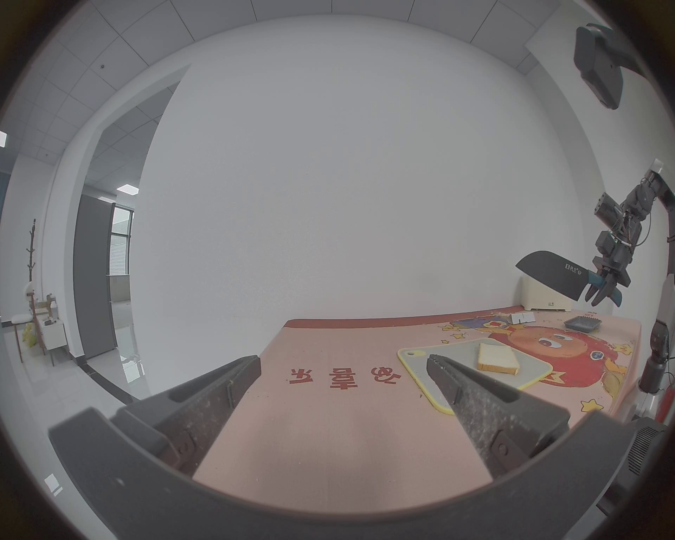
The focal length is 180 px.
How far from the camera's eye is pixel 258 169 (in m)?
0.623

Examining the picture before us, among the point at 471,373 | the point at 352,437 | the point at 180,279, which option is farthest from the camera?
the point at 180,279

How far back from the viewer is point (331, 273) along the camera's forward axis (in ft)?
2.073

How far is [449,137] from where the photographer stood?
0.645 metres

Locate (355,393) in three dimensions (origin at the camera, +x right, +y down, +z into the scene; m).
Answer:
(0.027, 0.179, 0.232)

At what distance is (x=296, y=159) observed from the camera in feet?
2.069

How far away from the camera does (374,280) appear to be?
63.5cm

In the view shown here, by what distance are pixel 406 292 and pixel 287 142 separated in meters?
0.741

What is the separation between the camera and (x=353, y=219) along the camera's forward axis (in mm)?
638

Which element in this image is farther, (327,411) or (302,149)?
(302,149)

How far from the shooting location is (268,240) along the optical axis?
24.68 inches

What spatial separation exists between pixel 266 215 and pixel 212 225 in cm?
22.9

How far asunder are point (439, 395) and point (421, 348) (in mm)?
167

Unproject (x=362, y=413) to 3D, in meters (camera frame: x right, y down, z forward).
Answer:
(0.032, 0.179, 0.189)

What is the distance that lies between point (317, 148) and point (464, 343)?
802 millimetres

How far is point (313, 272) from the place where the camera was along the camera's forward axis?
0.630m

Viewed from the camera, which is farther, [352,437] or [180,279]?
[180,279]

